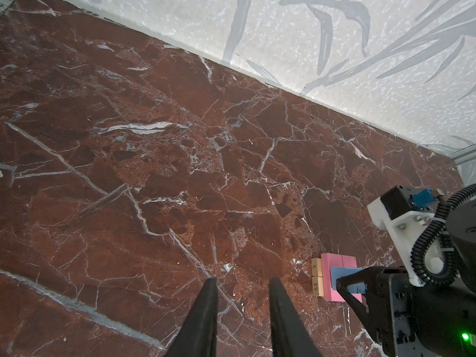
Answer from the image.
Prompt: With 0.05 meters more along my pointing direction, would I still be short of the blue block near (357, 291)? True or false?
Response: true

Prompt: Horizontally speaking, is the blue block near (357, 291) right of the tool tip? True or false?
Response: true

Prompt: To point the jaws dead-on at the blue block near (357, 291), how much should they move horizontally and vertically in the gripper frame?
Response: right by 0.149 meters, down by 0.161 meters

